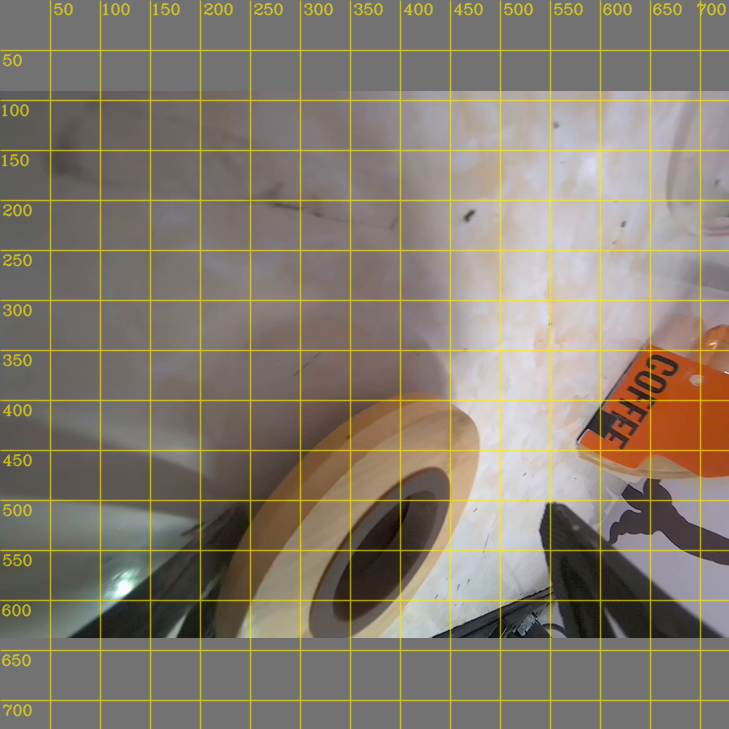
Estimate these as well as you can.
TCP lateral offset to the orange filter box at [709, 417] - Right 25.3cm.
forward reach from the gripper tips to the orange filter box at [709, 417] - 13.0cm.
